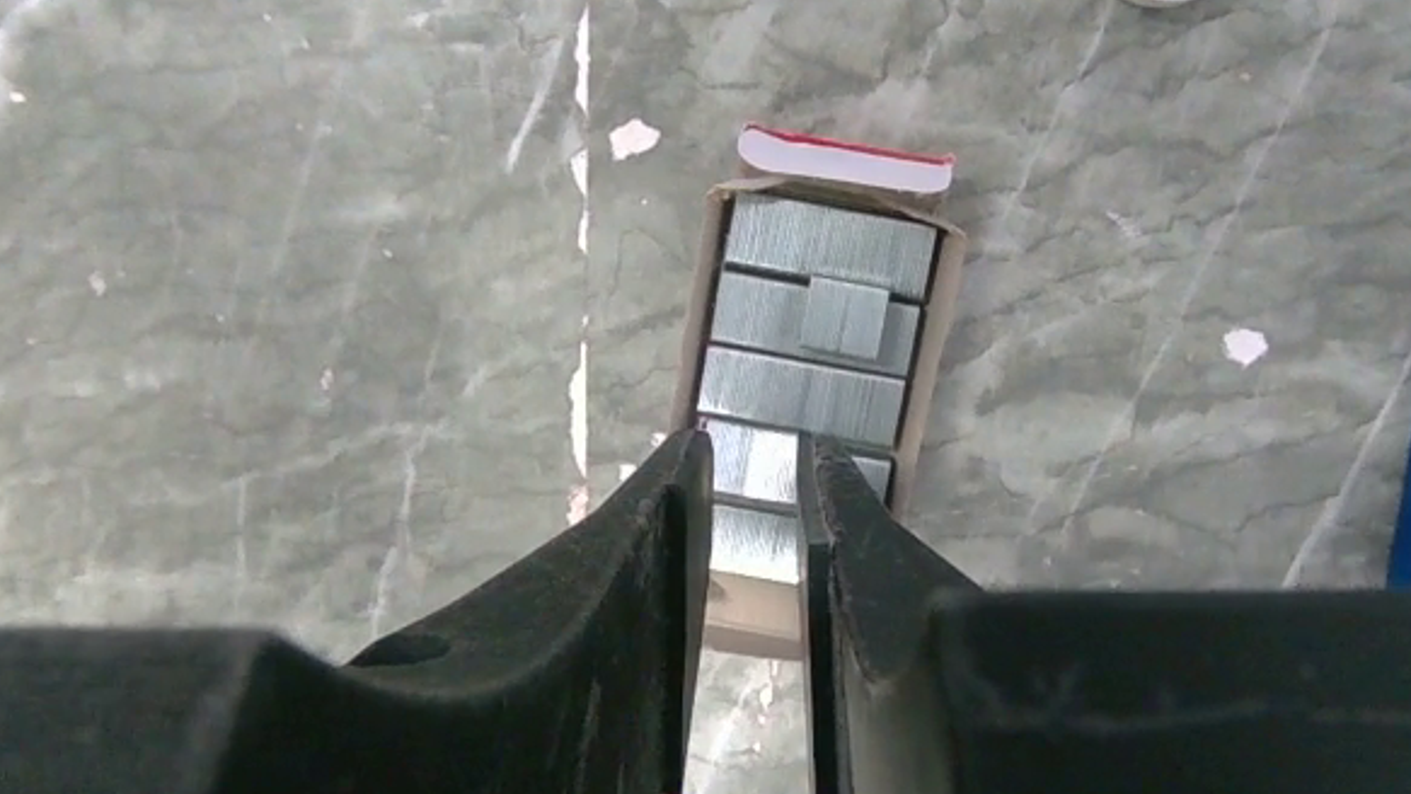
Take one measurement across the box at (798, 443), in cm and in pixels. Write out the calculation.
Physical size ≈ 9.3 cm
Opposite edges: (763, 654), (849, 144)
Size in pixels = √((849 − 763)² + (654 − 144)²) = 517 px
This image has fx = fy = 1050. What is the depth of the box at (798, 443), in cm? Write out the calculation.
Distance from the camera = focal length × physical size / size in pixels = 1050 × 9.3 / 517 = 18.9 cm
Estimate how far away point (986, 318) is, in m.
0.18
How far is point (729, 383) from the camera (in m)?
0.18
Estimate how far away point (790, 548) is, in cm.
18.6
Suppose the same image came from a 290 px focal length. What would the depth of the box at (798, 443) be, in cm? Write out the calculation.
Distance from the camera = focal length × physical size / size in pixels = 290 × 9.3 / 517 = 5.2 cm
